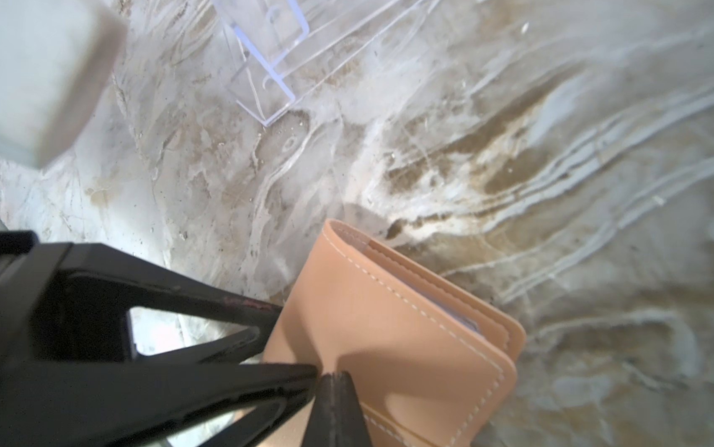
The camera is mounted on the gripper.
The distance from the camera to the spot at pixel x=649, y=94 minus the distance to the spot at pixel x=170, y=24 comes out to -10 cm.
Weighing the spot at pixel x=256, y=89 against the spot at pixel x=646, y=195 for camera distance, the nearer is the spot at pixel x=646, y=195.
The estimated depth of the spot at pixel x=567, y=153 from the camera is 9 cm.
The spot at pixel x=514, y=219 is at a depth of 9 cm.
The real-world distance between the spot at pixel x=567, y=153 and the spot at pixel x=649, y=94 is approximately 2 cm.
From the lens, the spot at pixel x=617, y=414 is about 8 cm away.
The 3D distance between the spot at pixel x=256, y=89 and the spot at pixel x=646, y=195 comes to 16 cm.
